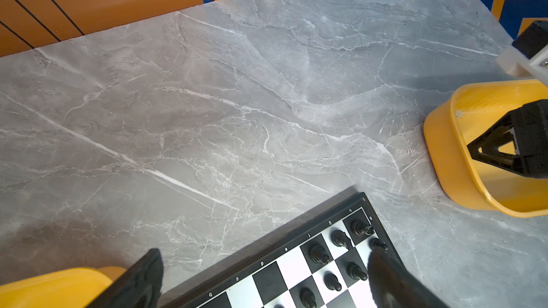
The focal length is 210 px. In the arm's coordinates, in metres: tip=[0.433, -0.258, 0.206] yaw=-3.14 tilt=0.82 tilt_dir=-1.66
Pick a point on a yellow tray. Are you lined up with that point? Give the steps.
Yellow tray: pixel (479, 185)
Going straight down, the gripper lands at: (249, 236)
Offset right in the picture ≈ 0.274 m
Offset up in the picture ≈ 0.054 m
Picture right, in the arm's axes = (cos(yaw), sin(yaw)) = (cos(-3.14), sin(-3.14)) = (-1.000, -0.002)
Picture up, in the arm's axes = (-sin(yaw), cos(yaw)) = (0.002, -1.000)
Move = offset right · picture right + offset up · picture up = 0.274 · (-1.000, -0.002) + 0.054 · (0.002, -1.000) = (-0.274, -0.055) m
Target = tip + move = (0.433, -0.258) + (-0.274, -0.055) = (0.159, -0.313) m
Distance to move = √((-0.274)² + (-0.055)²) = 0.279 m
Lined up (within 0.02 m)? 0.279 ≥ 0.02, so no
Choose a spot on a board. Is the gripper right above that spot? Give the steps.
Board: pixel (234, 304)
Going straight down, the gripper lands at: (249, 236)
Offset right in the picture ≈ -0.015 m
Offset up in the picture ≈ -0.064 m
Picture right, in the arm's axes = (cos(yaw), sin(yaw)) = (cos(-3.14), sin(-3.14)) = (-1.000, -0.002)
Picture up, in the arm's axes = (-sin(yaw), cos(yaw)) = (0.002, -1.000)
Move = offset right · picture right + offset up · picture up = -0.015 · (-1.000, -0.002) + (-0.064) · (0.002, -1.000) = (0.015, 0.064) m
Target = tip + move = (0.433, -0.258) + (0.015, 0.064) = (0.448, -0.194) m
Distance to move = √(0.015² + 0.064²) = 0.066 m
Lined up (within 0.02 m)? 0.066 ≥ 0.02, so no
